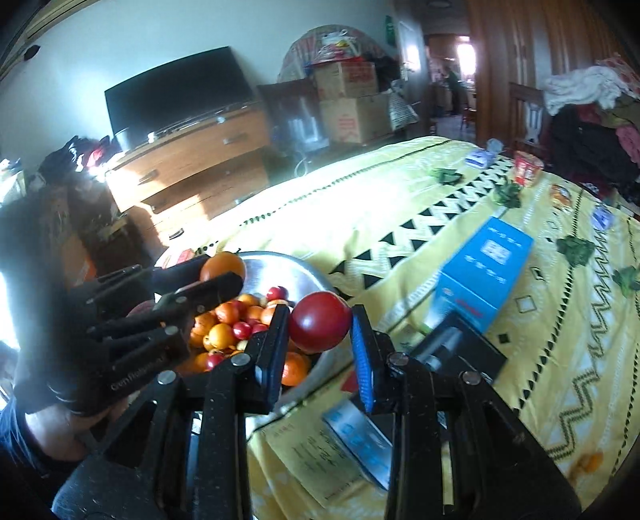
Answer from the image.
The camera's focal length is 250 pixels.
Query: Please report the distance between the lens and the spot at pixel <355, 442>.
Result: 153 mm from the camera.
Query: Please report the distance between the lens and the spot at pixel <331, 84>.
Result: 1434 mm from the camera.
Query: Please report the distance between the lens and the spot at pixel <365, 215>.
Result: 608 mm from the camera.
